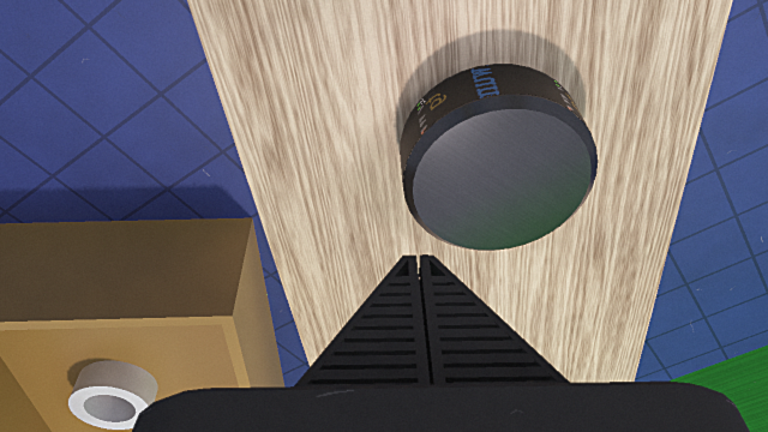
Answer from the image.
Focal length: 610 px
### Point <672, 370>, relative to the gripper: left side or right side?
Right.

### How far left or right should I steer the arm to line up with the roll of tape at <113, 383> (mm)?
Left by 175mm.

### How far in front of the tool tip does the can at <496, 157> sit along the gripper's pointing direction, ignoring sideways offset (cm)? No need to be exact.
Around 9cm.

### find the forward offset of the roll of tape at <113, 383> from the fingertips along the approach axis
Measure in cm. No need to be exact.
Around 11cm.

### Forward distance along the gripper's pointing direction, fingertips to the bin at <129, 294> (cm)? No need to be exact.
Around 7cm.

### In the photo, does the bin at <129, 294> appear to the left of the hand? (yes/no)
Yes.

